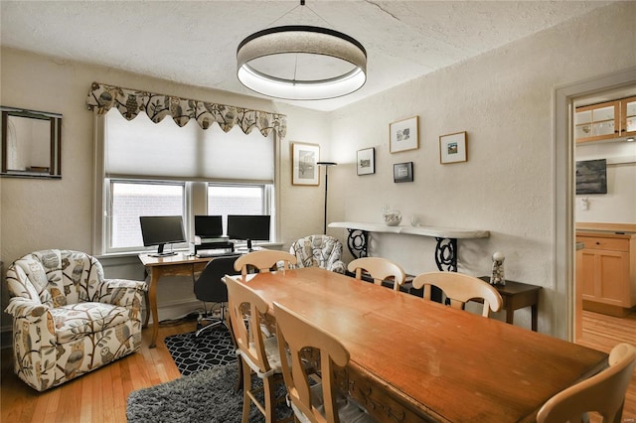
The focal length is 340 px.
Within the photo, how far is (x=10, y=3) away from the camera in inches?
87.5

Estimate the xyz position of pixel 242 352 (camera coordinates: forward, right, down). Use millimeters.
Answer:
(1772, -391, 732)

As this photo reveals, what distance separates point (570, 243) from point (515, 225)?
383 millimetres

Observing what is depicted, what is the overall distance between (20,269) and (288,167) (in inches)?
111

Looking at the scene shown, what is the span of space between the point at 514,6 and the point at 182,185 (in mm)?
3402

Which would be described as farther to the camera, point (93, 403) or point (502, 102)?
point (502, 102)

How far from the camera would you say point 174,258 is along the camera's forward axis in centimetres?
323

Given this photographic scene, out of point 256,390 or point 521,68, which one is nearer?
point 256,390

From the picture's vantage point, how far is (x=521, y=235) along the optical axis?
104 inches

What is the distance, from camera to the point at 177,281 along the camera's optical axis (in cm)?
366

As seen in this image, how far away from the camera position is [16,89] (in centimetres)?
291

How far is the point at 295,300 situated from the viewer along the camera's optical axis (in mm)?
1819

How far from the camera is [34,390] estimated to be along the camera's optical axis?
229 centimetres

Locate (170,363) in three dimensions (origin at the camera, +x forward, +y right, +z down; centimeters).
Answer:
(269, -117, 121)

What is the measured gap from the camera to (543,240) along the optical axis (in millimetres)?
2514

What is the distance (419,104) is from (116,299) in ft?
11.0

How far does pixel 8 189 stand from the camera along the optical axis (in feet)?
9.43

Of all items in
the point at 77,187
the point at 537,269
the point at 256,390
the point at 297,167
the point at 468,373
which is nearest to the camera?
the point at 468,373

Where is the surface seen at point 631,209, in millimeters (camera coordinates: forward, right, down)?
(4035, 3717, -29)

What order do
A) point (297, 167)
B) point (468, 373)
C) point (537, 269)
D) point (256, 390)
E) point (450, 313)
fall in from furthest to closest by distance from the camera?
1. point (297, 167)
2. point (537, 269)
3. point (256, 390)
4. point (450, 313)
5. point (468, 373)

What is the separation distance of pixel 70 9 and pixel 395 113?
116 inches

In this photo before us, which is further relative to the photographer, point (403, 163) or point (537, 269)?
point (403, 163)

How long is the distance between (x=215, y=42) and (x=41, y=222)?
2202mm
